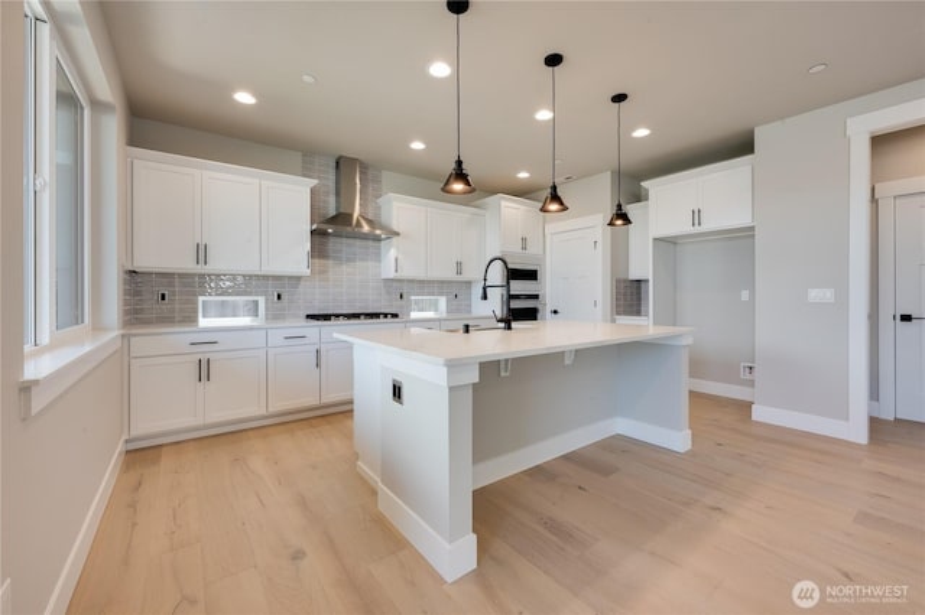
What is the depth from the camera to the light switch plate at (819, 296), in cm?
319.3
